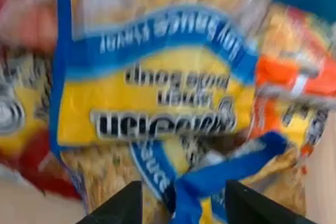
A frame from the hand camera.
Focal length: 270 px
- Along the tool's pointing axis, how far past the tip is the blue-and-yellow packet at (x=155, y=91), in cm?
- about 4 cm
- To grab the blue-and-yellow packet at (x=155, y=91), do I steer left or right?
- left
